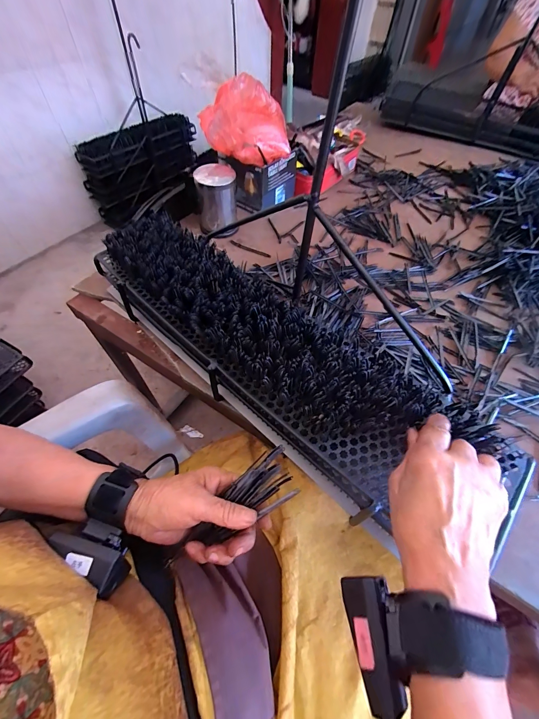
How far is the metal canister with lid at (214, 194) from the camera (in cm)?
63.8
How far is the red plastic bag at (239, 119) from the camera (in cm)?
61.3
